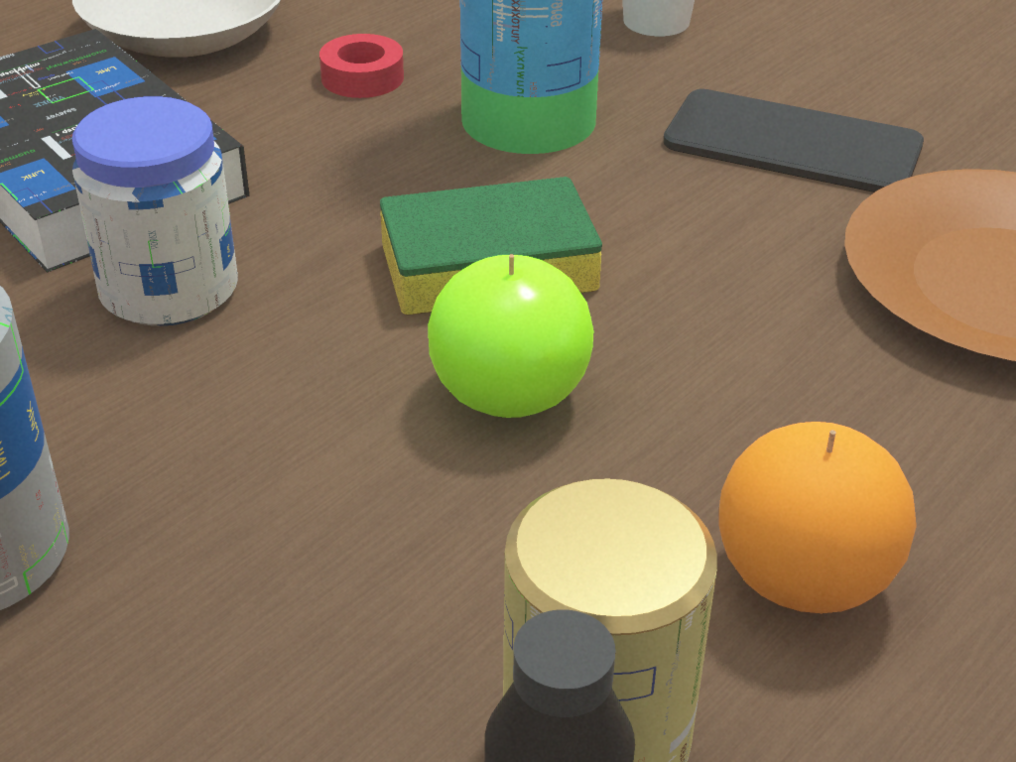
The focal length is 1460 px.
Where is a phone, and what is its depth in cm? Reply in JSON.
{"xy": [794, 140], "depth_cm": 92.3}
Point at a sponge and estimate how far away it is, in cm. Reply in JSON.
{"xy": [485, 229], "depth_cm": 79.9}
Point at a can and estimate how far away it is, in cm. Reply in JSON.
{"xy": [626, 585], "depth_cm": 49.3}
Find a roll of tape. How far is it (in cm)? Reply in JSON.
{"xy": [361, 65], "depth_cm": 97.2}
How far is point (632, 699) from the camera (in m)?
0.505
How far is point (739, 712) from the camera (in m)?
0.588
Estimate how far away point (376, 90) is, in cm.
97.6
